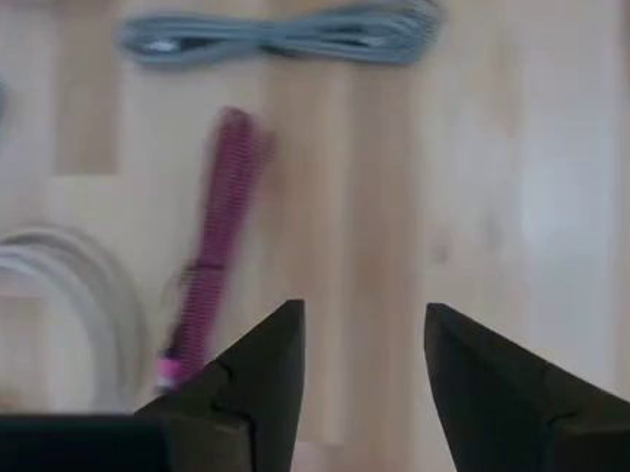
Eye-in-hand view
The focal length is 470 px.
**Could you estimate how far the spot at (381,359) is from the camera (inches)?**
It's about 10 inches away.

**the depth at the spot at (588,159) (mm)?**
Estimated at 225 millimeters.

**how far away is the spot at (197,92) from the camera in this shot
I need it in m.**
Depth: 0.27 meters.

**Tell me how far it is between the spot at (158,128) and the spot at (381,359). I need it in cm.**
Approximately 18 centimeters.

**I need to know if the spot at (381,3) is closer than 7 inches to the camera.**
nope

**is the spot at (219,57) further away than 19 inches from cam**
nope

